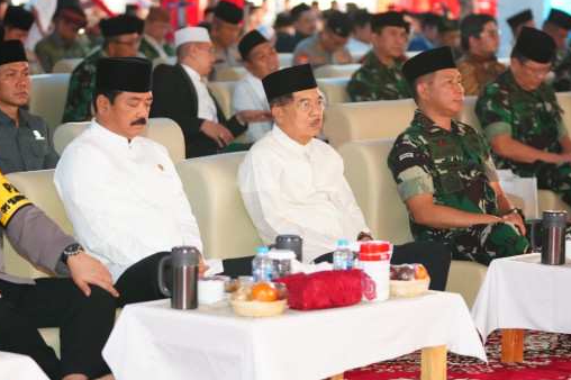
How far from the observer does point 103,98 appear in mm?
4875

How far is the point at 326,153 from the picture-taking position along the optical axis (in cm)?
536

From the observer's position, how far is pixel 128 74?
4830 millimetres

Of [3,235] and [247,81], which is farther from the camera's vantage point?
[247,81]

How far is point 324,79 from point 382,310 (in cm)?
542

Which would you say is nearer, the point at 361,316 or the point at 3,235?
the point at 361,316

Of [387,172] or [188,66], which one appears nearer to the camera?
[387,172]

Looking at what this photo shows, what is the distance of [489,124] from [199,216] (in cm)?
246

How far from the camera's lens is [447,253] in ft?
17.1

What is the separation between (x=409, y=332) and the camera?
13.6 feet

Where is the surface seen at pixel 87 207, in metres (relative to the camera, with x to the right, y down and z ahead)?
(-0.69, 0.06, 4.73)

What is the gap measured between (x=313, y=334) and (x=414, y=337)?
1.53 ft

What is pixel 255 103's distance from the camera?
7.91 metres

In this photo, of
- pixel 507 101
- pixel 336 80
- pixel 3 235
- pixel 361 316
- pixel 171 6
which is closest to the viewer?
pixel 361 316

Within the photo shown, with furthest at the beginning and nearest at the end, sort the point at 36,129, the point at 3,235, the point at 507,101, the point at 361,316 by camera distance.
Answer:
the point at 507,101 → the point at 36,129 → the point at 3,235 → the point at 361,316

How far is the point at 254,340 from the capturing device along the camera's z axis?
12.0 feet

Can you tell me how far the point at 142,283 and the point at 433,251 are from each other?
3.82ft

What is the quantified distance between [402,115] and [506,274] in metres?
2.18

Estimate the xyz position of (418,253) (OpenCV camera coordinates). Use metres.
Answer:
(0.50, 0.24, 5.15)

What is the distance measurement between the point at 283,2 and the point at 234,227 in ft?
34.6

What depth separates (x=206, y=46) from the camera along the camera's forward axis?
7.57m

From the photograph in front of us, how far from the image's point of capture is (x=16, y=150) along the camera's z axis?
18.4ft

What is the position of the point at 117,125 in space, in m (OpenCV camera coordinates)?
(-0.60, -0.23, 4.87)
